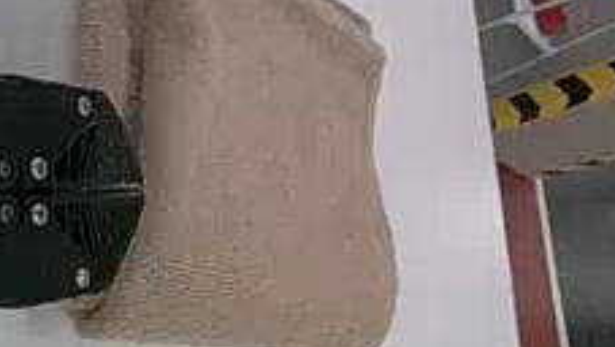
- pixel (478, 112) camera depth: 58 cm.
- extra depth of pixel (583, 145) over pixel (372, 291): 215 cm.
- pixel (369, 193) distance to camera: 35 cm.
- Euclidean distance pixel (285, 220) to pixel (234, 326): 6 cm.
